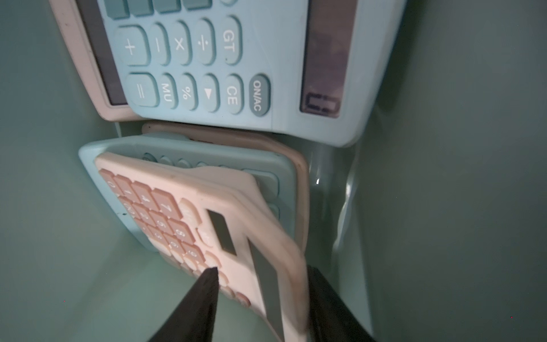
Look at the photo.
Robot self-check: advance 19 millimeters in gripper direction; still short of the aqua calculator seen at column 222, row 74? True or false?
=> True
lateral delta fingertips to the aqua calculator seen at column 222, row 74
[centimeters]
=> Left 2.0 centimeters
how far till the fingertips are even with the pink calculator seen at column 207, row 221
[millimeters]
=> 6 millimeters
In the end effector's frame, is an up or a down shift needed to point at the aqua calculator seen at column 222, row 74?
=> Up
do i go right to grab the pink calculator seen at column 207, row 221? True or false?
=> False
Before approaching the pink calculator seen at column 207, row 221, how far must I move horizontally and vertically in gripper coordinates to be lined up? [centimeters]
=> Left 2.6 centimeters, up 2.8 centimeters
